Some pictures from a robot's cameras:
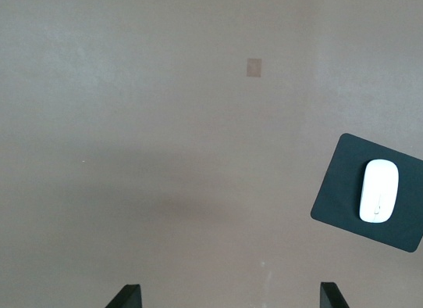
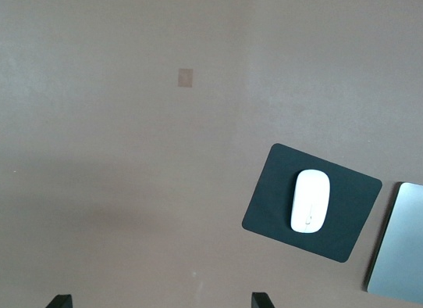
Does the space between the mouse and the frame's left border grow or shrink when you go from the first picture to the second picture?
shrink

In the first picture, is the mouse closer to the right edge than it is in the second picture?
yes

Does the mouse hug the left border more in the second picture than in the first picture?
yes

